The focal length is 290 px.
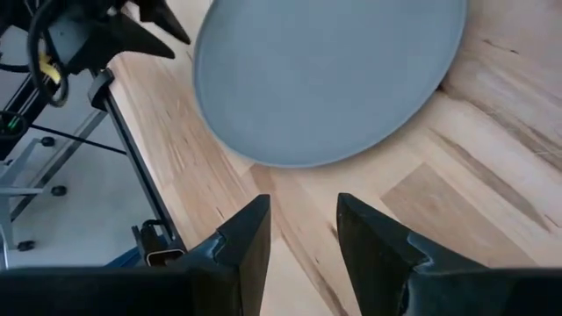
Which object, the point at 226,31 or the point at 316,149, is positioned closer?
the point at 316,149

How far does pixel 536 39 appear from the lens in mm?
199

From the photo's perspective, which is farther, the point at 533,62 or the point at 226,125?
the point at 226,125

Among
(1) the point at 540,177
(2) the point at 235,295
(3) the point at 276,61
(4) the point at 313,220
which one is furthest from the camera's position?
(3) the point at 276,61

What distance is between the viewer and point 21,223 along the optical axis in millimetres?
1878

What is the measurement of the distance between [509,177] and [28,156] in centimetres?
254.5

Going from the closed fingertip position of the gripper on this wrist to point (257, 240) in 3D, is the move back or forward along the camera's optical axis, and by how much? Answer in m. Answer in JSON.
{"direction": "back", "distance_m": 0.037}

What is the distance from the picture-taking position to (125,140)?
1.264 feet

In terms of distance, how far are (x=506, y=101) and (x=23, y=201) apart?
2586mm

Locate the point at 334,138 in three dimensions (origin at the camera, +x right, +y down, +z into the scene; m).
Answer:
(0.045, -0.017, 0.251)

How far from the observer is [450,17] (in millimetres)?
228

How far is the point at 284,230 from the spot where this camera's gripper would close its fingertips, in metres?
0.154

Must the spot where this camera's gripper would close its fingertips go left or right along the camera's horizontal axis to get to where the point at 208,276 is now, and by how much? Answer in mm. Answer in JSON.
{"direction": "left", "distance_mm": 21}

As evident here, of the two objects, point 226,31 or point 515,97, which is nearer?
point 515,97

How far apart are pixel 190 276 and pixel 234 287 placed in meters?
0.020

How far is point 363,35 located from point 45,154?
2.292 m

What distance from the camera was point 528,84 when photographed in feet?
0.643

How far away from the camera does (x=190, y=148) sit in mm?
327

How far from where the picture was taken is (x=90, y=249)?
1.501 metres

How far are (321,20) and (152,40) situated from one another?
0.194 metres

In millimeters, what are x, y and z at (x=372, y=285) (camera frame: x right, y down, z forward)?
(24, 35, 77)

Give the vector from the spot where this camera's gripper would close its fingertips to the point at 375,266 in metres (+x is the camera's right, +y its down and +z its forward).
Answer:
(0.014, 0.010, -0.035)

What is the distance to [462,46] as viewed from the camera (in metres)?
0.220

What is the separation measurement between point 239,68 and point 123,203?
55.69 inches

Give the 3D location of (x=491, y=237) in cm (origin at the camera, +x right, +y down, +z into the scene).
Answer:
(13.9, 5.3, 18.9)

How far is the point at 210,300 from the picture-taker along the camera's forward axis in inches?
1.55

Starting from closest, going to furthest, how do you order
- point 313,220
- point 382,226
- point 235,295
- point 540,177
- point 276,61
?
point 235,295, point 382,226, point 540,177, point 313,220, point 276,61
